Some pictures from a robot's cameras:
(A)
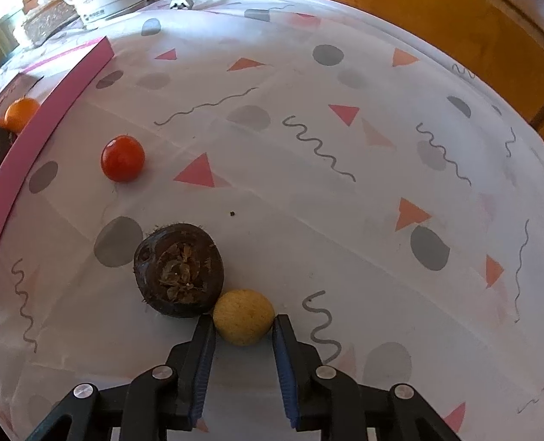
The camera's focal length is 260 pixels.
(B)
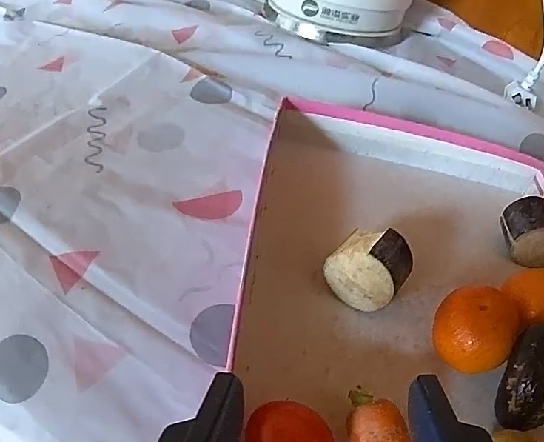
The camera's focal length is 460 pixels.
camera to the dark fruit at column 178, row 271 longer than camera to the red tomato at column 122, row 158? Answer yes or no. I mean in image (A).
No
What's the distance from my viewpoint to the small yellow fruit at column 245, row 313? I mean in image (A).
Looks like 10.2 centimetres.
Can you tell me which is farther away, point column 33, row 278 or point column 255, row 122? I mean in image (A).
Point column 255, row 122 is farther.
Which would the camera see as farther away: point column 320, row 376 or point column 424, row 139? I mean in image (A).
I think point column 424, row 139.
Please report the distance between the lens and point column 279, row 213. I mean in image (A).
Roughly 14.4 centimetres.
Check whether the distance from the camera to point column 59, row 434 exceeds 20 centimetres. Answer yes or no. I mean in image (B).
No
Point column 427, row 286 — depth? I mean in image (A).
Point column 427, row 286 sits about 13.1 centimetres away.
